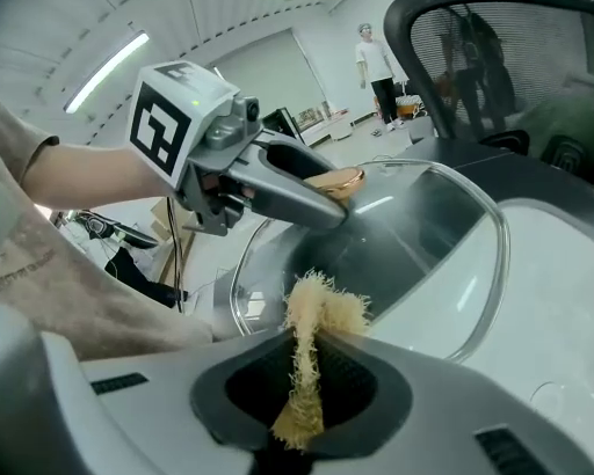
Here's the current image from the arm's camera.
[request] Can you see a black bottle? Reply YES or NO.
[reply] NO
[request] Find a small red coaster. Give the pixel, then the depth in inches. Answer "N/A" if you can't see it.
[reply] N/A
